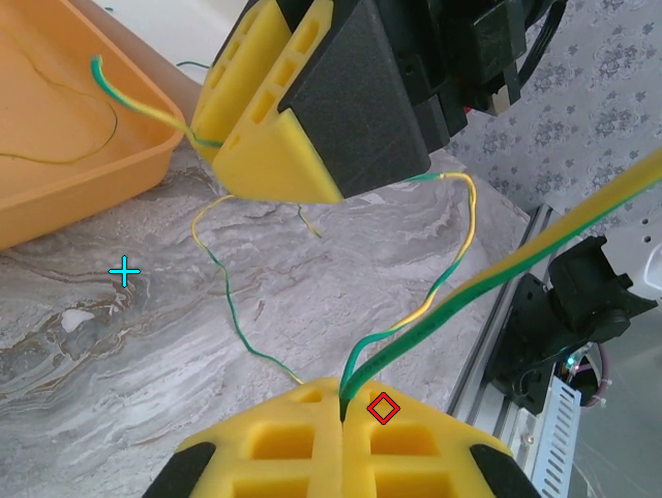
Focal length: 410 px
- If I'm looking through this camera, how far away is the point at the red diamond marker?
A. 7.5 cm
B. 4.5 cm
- A
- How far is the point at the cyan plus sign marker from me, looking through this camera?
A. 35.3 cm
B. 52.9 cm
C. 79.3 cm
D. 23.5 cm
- A
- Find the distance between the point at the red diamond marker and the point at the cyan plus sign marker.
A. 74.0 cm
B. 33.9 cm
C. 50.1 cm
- B
